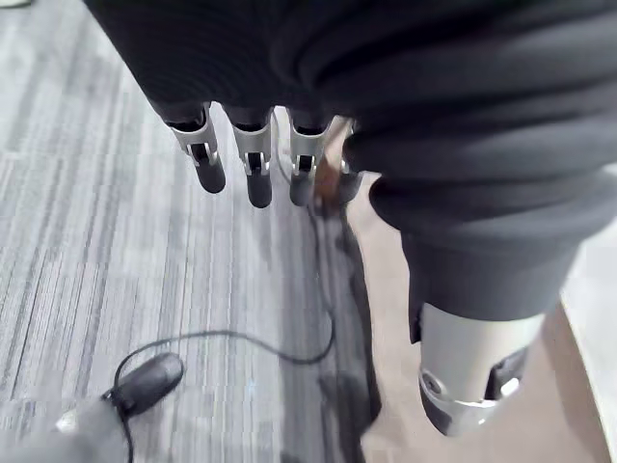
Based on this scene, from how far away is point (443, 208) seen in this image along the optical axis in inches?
2.26

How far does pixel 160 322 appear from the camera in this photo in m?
0.56

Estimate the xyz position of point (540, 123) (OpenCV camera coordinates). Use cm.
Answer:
(3.5, -1.8, 4.5)

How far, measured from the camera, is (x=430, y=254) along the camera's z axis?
6.5 cm

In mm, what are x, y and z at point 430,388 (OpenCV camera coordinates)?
(33, 42, 83)

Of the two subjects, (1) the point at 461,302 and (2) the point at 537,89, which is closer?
(2) the point at 537,89

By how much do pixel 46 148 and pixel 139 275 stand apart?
34.3 centimetres

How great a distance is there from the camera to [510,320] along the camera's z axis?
61 millimetres

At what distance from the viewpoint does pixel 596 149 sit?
1.79 inches

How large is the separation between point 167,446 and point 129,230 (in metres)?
0.41

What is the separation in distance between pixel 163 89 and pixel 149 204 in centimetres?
63.0

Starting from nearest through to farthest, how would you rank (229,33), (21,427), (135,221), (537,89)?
1. (537,89)
2. (229,33)
3. (21,427)
4. (135,221)

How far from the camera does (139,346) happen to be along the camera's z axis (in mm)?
531

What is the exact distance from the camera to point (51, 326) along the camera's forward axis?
502mm

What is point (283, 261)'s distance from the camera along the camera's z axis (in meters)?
0.67

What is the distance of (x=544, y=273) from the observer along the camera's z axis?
57 mm

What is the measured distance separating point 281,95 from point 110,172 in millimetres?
709

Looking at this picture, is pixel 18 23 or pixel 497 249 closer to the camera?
pixel 497 249

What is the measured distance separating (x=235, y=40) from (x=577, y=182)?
0.237 feet

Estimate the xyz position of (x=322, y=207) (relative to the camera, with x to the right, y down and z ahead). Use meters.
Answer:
(0.018, -0.084, 0.750)

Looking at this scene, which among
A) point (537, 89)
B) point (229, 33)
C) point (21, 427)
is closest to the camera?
point (537, 89)

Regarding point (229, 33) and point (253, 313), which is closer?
point (229, 33)

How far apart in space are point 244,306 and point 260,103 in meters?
0.57
